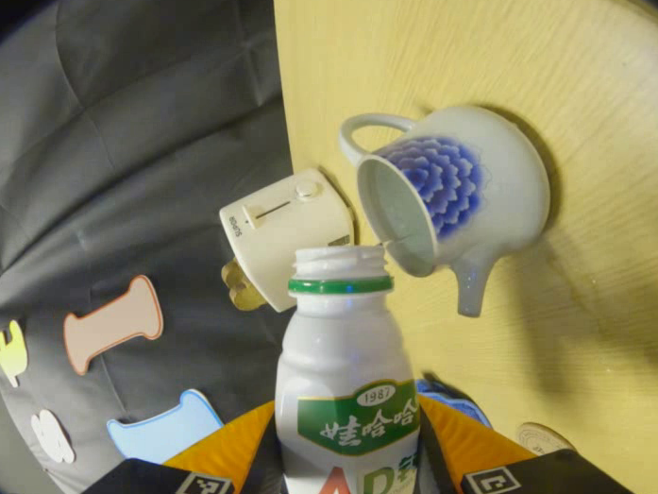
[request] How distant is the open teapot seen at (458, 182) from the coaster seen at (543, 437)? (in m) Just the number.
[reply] 0.279
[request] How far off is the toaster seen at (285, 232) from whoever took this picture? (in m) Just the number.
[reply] 0.404
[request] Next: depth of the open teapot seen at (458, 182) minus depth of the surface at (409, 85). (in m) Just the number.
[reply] -0.073
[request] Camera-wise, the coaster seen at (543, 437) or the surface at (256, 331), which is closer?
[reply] coaster seen at (543, 437)
